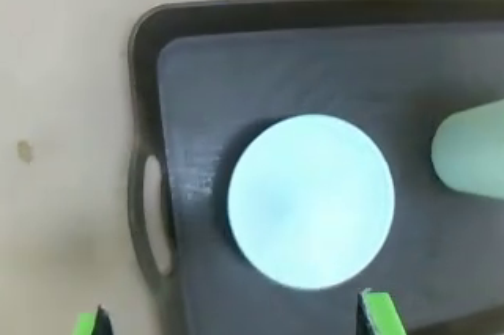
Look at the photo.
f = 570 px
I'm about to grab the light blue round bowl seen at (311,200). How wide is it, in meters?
Approximately 0.115 meters
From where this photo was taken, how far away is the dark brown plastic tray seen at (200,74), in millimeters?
Approximately 410 millimeters
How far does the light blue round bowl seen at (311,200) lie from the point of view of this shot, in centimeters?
Approximately 37.5 centimeters
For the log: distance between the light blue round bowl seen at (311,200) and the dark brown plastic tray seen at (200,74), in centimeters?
Approximately 12.3 centimeters
